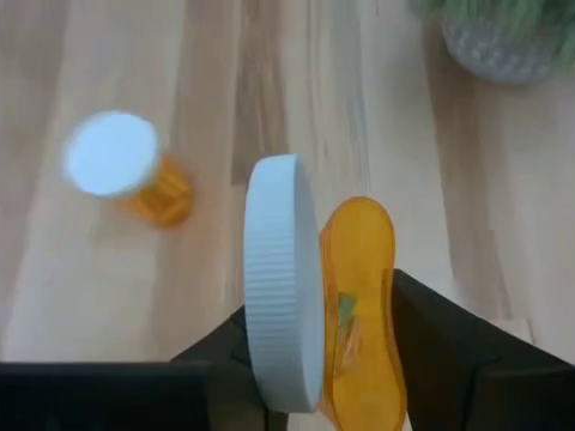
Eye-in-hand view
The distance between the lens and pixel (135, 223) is 247 mm.
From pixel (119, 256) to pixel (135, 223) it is 23 mm.
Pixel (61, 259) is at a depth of 245 mm.
